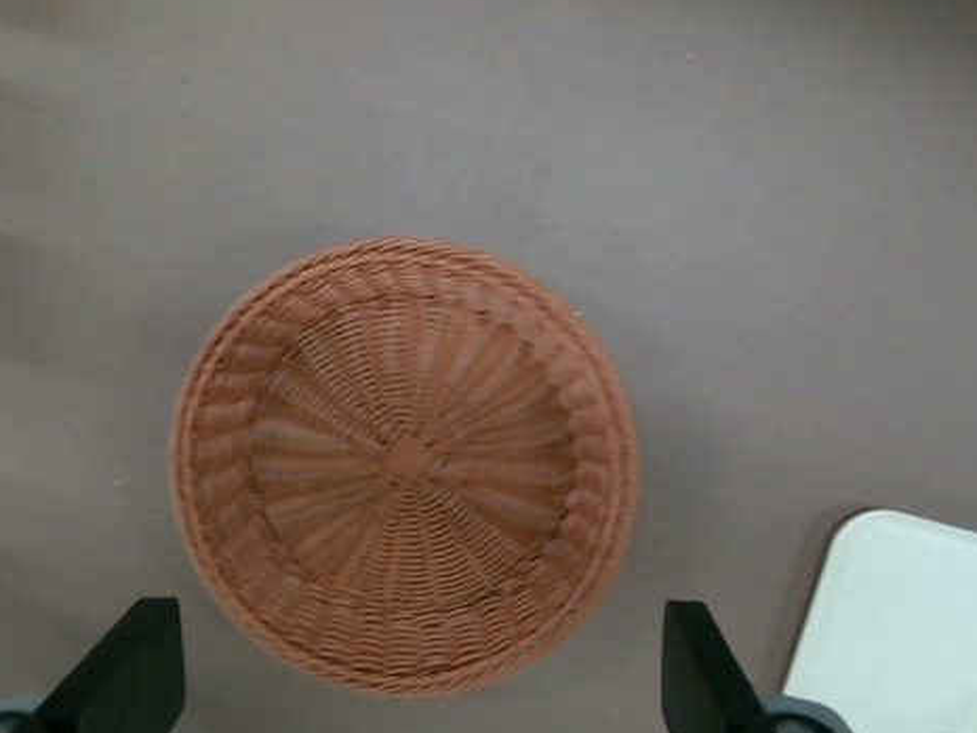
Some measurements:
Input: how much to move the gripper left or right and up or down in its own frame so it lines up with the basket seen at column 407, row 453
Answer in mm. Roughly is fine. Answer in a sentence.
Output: Go 41 millimetres left and 82 millimetres down.
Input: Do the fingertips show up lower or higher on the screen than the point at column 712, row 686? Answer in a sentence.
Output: In the picture, the fingertips appear higher than the point at column 712, row 686.
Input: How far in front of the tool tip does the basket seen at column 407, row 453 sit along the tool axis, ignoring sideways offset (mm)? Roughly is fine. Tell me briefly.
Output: 378 millimetres ahead.
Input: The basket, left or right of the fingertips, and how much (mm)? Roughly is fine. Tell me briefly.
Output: Just about 41 millimetres left.
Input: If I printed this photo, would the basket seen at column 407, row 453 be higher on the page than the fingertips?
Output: Yes.
